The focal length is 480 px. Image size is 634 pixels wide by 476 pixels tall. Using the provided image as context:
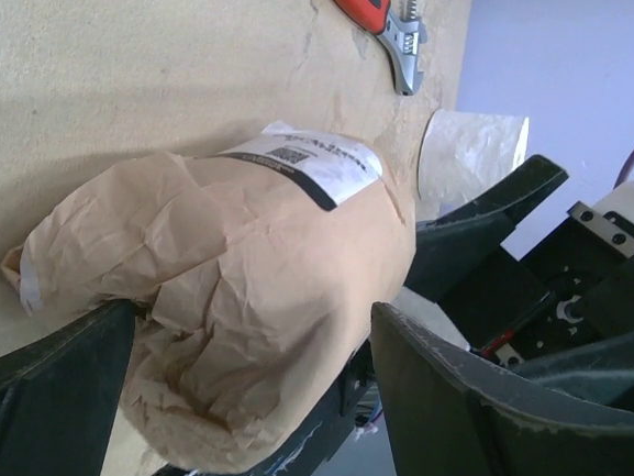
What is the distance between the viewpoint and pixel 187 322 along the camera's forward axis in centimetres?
13.3

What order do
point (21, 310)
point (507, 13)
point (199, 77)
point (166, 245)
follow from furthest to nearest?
point (507, 13), point (199, 77), point (21, 310), point (166, 245)

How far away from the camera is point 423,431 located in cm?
9.9

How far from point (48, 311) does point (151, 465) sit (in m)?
0.140

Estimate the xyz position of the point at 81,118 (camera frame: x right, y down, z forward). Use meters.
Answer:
(-0.086, -0.044, 0.165)

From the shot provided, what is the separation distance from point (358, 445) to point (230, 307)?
1.573 ft

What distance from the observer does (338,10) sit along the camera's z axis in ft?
1.056

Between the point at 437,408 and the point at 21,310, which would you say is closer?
the point at 437,408

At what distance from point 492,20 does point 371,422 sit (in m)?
0.571

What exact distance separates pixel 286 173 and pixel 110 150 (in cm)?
7.2

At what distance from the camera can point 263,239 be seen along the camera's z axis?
14.1 cm

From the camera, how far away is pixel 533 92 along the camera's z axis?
683 millimetres

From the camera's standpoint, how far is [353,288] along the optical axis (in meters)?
0.163

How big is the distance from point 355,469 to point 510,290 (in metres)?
0.400

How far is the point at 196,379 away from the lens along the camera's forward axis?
13.9 centimetres

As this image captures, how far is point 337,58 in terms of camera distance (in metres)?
0.335

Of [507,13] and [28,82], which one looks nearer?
[28,82]

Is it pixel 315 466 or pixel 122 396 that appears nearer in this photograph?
pixel 122 396

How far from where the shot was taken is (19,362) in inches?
3.47

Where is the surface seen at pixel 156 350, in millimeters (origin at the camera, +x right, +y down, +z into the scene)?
(-49, 34, 141)

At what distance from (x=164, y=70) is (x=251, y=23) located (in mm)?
68

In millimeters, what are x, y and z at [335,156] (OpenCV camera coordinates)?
(7, -33, 196)

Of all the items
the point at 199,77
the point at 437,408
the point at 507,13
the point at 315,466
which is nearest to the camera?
the point at 437,408
